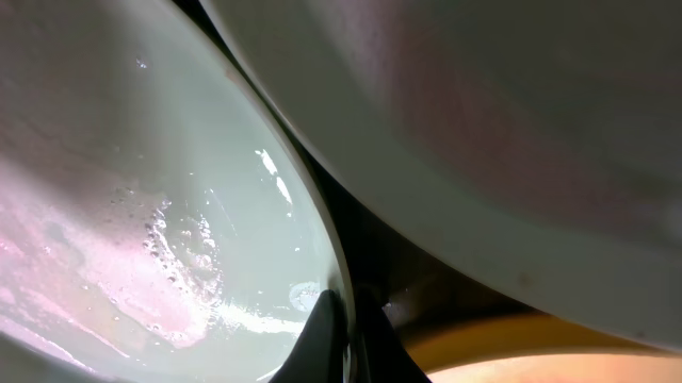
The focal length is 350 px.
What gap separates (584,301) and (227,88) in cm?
8.1

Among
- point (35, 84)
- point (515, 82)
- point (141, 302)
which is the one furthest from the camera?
point (141, 302)

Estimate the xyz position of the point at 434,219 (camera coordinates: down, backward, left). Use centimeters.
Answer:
(0.6, -6.8, -1.9)

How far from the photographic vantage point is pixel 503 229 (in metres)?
0.067

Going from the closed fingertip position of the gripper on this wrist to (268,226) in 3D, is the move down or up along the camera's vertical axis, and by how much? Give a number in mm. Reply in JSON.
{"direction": "up", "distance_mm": 26}

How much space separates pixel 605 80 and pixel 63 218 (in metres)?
0.140

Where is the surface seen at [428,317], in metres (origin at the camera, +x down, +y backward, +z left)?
(0.035, -0.094, -0.025)

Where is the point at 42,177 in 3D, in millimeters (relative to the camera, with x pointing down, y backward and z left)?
(-4, -97, 84)

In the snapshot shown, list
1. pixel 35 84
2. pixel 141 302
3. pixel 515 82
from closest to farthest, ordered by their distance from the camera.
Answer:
pixel 515 82, pixel 35 84, pixel 141 302

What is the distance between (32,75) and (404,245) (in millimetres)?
97

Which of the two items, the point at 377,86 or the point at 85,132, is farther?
the point at 85,132

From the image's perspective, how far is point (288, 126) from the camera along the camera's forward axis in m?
0.069

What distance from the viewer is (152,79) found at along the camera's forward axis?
75 millimetres

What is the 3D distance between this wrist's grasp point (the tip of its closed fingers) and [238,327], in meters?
0.037

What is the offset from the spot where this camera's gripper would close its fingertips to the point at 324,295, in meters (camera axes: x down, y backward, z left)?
(-0.008, 0.008, 0.003)

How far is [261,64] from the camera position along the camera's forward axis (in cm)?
6.2

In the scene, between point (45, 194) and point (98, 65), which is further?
point (45, 194)

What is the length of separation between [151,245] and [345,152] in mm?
71

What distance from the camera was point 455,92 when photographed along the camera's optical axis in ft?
0.204

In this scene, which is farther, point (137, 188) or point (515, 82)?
point (137, 188)

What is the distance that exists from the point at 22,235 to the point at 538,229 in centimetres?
14.4

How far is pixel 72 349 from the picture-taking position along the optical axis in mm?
136

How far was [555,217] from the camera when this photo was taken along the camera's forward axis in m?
0.066

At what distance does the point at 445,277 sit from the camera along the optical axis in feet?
0.284

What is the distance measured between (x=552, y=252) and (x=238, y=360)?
0.103 metres

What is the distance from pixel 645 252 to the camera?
6.3cm

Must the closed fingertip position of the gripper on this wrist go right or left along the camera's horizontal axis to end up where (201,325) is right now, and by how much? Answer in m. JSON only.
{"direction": "left", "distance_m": 0.045}
